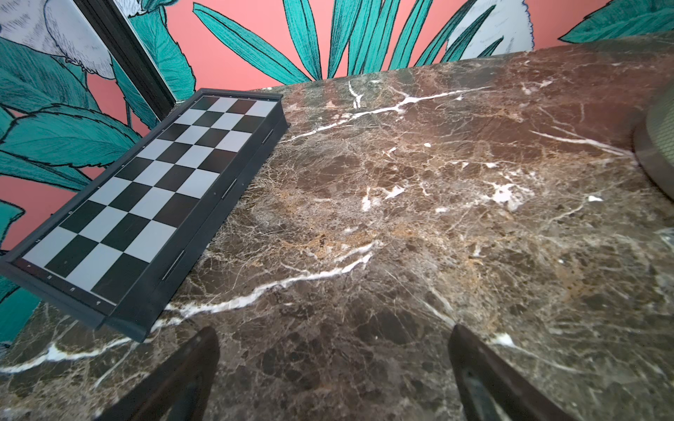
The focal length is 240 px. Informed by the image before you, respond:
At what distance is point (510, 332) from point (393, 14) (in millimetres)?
382

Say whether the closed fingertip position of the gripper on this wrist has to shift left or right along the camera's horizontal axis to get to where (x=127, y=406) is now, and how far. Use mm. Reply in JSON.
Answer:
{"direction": "left", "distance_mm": 51}

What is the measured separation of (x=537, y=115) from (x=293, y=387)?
330 millimetres

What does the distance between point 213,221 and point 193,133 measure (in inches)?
4.16

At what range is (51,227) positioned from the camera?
0.631 feet

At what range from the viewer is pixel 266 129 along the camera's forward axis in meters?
0.257

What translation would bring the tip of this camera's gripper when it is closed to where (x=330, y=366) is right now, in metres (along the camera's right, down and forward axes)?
(0.000, 0.041, 0.047)

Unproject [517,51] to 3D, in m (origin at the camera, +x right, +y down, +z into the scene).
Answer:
(0.298, -0.228, 0.375)

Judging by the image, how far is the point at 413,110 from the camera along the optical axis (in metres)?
0.288

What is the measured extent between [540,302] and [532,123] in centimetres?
18.8

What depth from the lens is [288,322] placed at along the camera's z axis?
0.160 m

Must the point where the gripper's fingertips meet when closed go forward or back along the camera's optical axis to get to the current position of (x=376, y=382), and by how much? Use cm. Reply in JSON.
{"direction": "forward", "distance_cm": 4.0}

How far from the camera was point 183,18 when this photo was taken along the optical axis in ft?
1.116

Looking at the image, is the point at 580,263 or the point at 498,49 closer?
the point at 580,263

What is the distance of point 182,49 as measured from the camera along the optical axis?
0.368 m

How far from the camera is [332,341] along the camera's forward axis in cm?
15.0

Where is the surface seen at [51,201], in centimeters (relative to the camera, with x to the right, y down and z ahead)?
(-30.5, -0.2, 25.7)

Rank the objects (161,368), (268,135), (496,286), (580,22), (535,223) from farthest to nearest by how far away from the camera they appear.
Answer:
1. (580,22)
2. (268,135)
3. (535,223)
4. (496,286)
5. (161,368)

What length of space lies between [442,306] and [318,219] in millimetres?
112

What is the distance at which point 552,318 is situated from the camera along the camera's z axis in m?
0.142

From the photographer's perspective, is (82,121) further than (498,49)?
No

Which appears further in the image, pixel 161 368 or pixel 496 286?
pixel 496 286

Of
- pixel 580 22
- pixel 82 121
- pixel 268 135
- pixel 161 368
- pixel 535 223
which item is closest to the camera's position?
pixel 161 368

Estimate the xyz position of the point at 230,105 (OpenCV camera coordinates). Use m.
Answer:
(-0.117, -0.108, 0.277)

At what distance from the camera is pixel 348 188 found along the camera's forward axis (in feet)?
0.740

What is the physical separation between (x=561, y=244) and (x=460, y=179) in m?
0.082

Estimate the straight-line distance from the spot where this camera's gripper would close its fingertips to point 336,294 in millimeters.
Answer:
73
